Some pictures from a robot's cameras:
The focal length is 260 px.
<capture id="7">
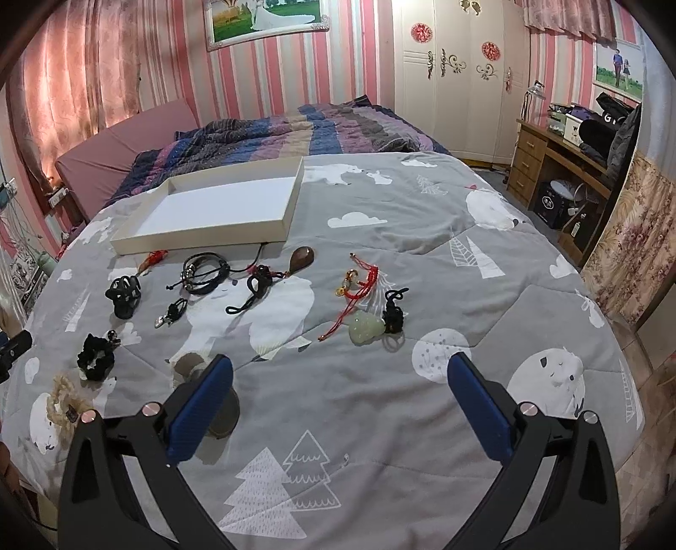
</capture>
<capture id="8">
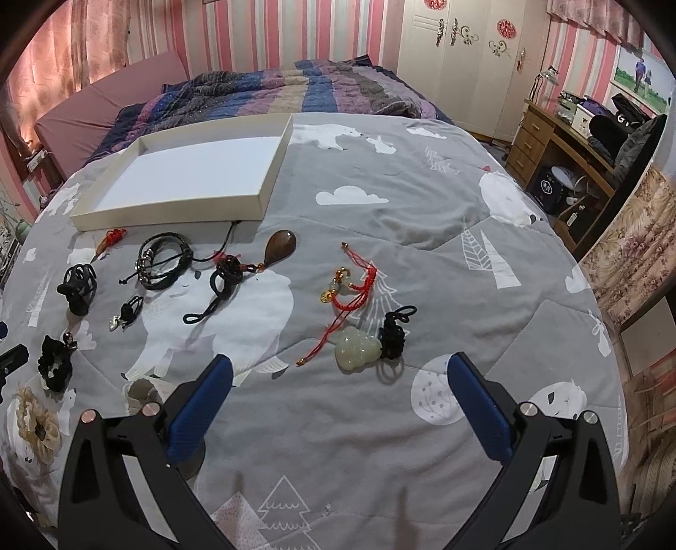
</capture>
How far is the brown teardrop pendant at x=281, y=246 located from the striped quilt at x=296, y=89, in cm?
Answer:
About 147.4 centimetres
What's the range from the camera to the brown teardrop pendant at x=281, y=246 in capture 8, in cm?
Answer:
About 23.2 centimetres
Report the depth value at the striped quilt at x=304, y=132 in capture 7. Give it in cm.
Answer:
About 151.4 centimetres
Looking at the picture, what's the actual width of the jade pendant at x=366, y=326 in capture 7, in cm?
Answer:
About 3.3 centimetres
